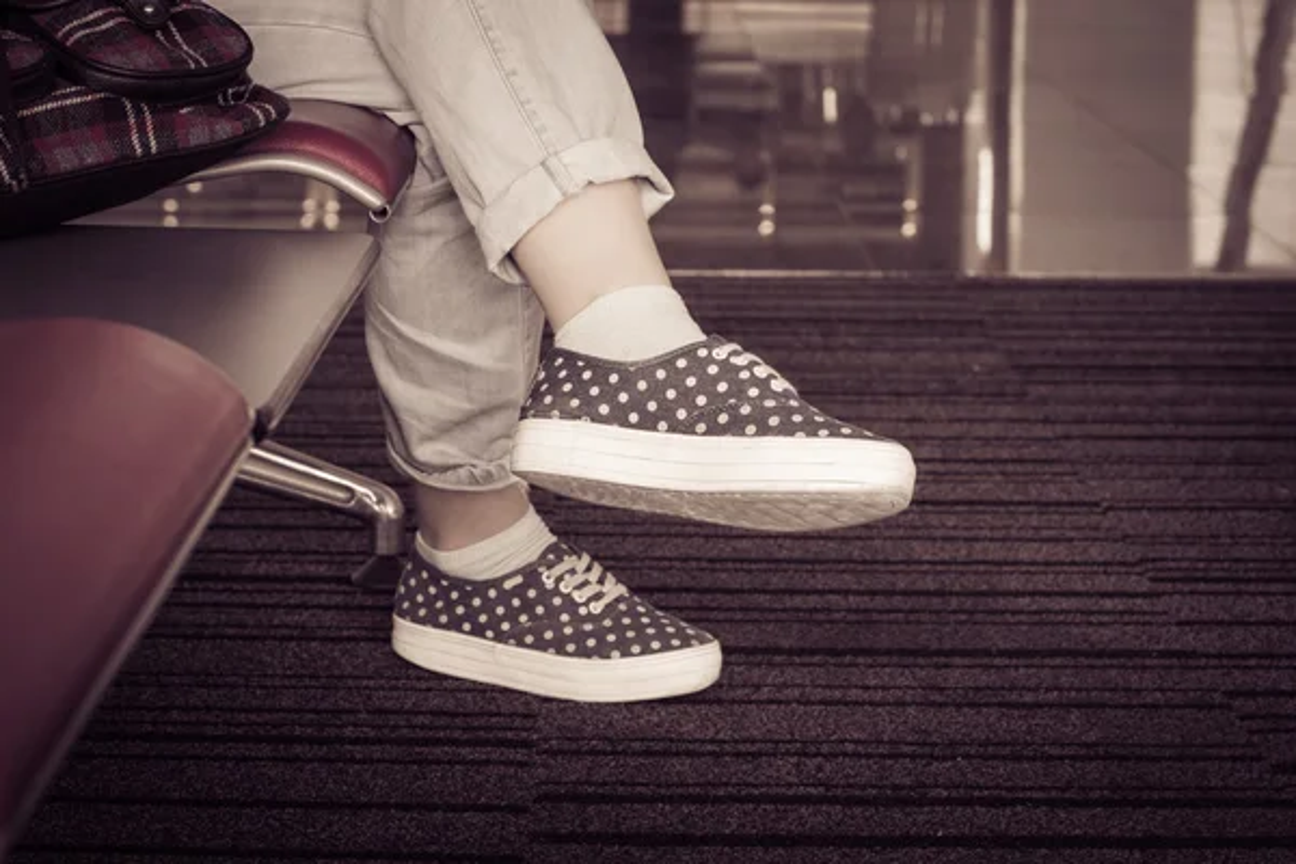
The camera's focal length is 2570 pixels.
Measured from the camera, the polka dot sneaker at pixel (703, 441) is 1.7 m away.
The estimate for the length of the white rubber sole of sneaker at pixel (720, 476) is 0.3 m.
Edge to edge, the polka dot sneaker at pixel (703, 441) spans 0.1 m.
